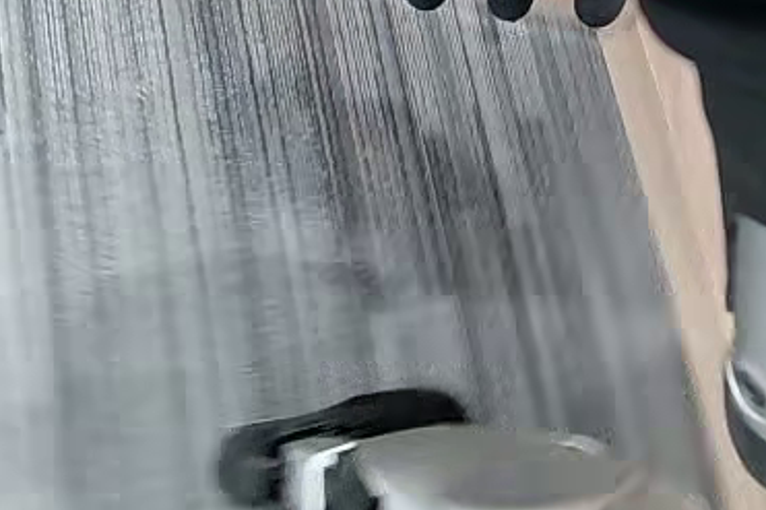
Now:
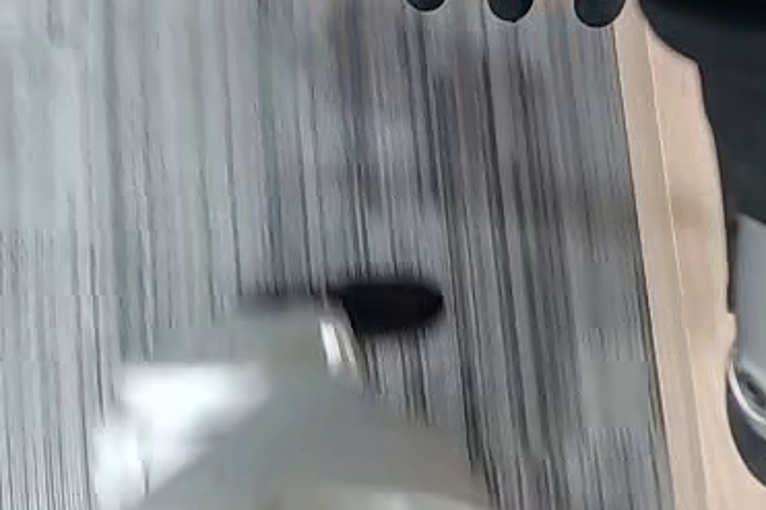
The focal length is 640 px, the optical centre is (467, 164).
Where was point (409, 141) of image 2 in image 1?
[404, 204]
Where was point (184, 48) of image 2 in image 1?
[129, 127]
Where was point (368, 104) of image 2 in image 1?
[353, 164]
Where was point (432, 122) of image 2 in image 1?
[429, 181]
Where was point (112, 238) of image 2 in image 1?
[55, 370]
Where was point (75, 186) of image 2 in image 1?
[3, 311]
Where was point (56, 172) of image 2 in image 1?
out of view
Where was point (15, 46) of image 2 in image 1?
out of view
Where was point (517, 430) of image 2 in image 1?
out of view
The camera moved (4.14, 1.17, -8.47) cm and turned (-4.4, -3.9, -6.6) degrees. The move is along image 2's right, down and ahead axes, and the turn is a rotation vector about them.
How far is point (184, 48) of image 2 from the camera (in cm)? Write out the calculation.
In image 1: (129, 127)
Lens distortion: small
Corrected for the turn = (129, 127) rotated by (4.4, 3.9, 6.6) degrees = (189, 44)
Parallax in x = 189 - 184 = 5 px, too small to triangulate
Depth ≈ 60.5 cm
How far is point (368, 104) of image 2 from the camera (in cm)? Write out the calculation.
In image 1: (353, 164)
Lens distortion: small
Corrected for the turn = (353, 164) rotated by (4.4, 3.9, 6.6) degrees = (401, 105)
Parallax in x = 401 - 368 = 33 px
Pixels from centre = 401 - 467 = -66 px
Depth = (focal length * move right - pixels from centre * move ahead) / parallax = (640 * 4.14 - (-66) * (-8.47)) / 33 = (2649.6 - 559.02) / 33 = 2090.58 / 33 = 63.4 cm
